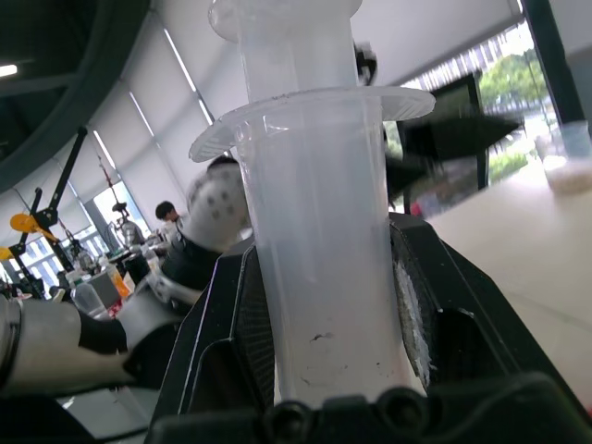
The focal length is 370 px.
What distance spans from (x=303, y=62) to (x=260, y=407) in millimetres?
72

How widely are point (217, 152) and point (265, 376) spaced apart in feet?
0.181

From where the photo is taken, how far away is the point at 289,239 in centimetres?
8.0

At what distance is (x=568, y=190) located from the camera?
56.6cm

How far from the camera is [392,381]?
87mm

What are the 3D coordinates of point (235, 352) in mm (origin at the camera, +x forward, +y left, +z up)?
(61, 9, -22)

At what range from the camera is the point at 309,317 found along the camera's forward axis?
83 millimetres

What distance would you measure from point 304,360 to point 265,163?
0.152 ft

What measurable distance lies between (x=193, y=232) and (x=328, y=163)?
0.211 m

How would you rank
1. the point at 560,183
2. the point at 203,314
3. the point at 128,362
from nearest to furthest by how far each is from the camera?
1. the point at 203,314
2. the point at 128,362
3. the point at 560,183

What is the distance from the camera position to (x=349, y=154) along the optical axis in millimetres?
78

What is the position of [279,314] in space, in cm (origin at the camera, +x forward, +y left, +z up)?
(8.5, 0.3, -2.2)

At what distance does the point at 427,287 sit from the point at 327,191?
2.8cm

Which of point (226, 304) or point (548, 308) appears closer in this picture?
point (226, 304)

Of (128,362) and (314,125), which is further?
(128,362)

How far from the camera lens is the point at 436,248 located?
0.237 feet

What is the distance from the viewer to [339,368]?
85 millimetres

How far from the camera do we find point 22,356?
248 mm

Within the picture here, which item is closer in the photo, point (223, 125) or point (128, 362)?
point (223, 125)

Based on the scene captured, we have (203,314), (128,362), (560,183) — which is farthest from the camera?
(560,183)

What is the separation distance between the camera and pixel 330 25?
0.082 metres

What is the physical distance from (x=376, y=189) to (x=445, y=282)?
26 mm

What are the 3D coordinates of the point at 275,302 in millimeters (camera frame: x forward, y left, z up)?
(85, 4, -19)
